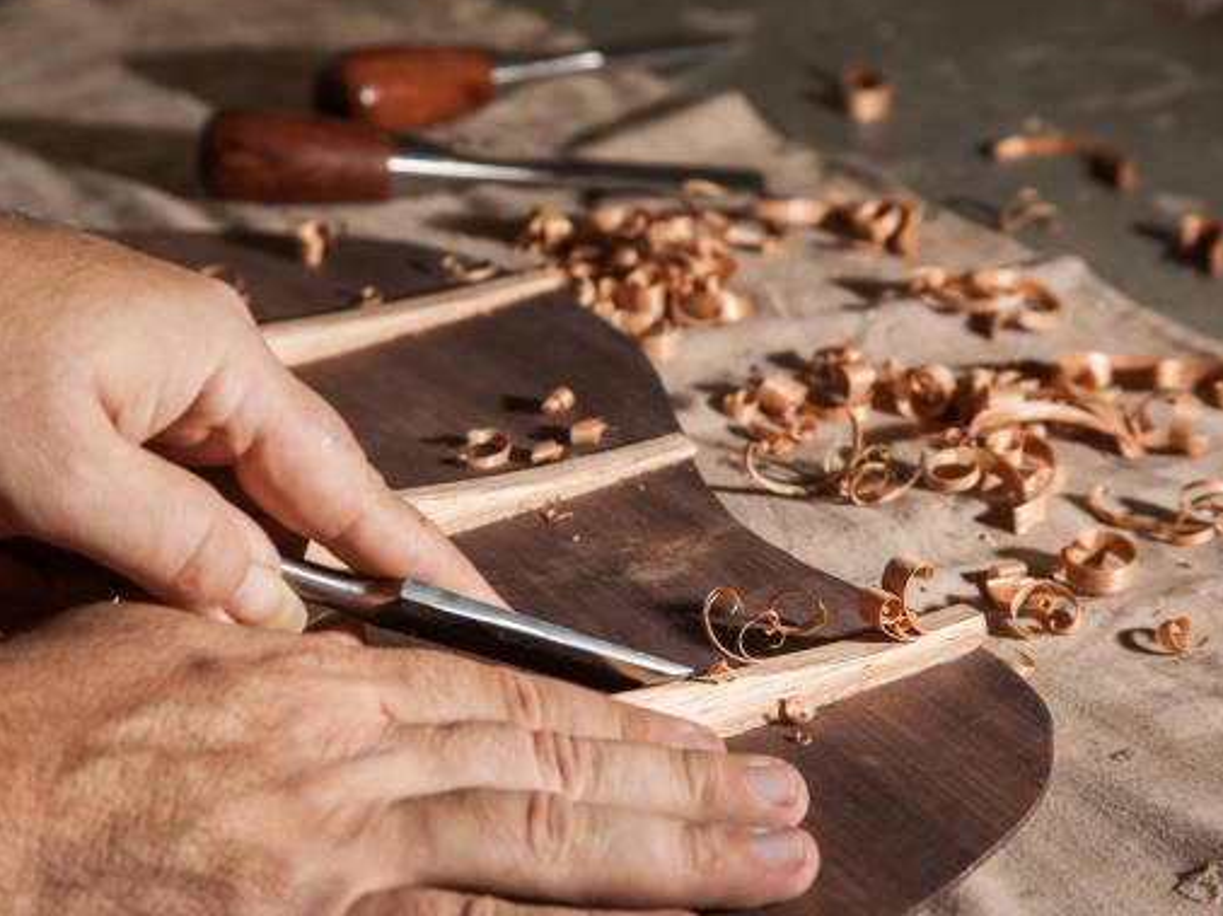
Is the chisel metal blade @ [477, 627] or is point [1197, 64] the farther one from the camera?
point [1197, 64]
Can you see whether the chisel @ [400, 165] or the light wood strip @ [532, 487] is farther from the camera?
chisel
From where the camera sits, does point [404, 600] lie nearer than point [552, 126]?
Yes.
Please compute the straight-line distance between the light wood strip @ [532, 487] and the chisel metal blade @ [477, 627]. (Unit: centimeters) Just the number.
9.4
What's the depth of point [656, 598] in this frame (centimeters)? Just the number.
62.2
